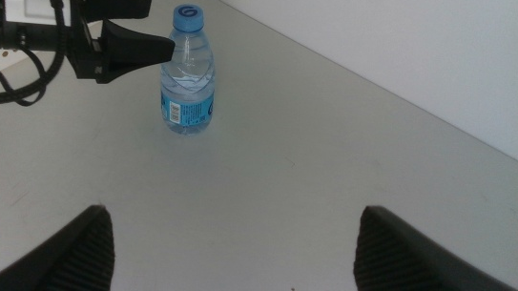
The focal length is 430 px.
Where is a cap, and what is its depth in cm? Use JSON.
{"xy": [188, 20], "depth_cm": 44.2}
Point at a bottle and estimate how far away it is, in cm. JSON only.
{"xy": [188, 72], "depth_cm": 48.1}
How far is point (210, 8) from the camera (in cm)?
74.9
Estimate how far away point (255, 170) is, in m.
0.52
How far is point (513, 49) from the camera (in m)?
0.50
